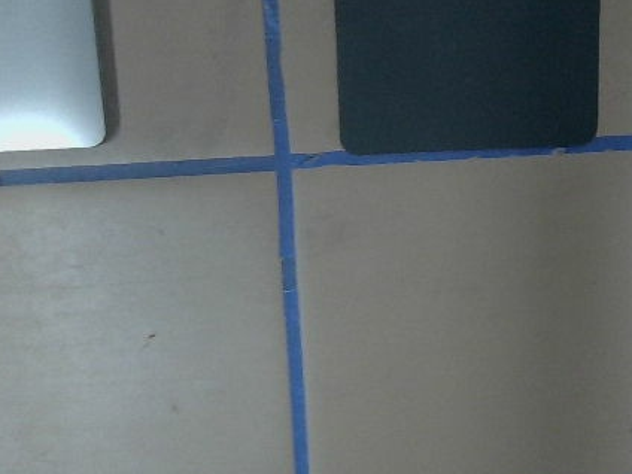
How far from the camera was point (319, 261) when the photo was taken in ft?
1.501

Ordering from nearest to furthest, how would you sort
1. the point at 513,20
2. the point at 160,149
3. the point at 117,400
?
the point at 513,20
the point at 160,149
the point at 117,400

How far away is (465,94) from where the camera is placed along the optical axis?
0.432m

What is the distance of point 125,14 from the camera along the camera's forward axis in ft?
1.433

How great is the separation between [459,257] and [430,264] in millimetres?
20

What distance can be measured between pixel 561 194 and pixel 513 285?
67mm

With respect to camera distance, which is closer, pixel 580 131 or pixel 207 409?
pixel 580 131

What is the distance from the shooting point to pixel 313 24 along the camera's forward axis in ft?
1.417

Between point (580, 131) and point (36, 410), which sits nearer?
point (580, 131)

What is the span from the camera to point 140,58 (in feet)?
1.447

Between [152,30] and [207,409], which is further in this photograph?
[207,409]

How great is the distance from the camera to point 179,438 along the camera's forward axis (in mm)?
484

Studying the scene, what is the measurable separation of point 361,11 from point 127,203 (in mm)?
192

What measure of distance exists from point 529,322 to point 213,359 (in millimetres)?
214

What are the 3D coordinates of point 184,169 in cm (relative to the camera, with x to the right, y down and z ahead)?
(-8.4, -4.3, 45.1)

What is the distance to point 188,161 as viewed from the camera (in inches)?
17.73

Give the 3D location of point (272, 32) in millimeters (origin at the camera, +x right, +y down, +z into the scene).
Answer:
(-27, -127, 434)

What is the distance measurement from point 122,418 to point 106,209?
0.143 meters

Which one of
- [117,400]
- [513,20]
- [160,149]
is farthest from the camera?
[117,400]

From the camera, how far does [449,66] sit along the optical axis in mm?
430

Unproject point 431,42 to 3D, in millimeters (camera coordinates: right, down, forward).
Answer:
(72, -121, 428)

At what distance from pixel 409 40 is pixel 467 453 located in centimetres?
28.1

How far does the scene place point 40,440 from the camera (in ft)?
1.603
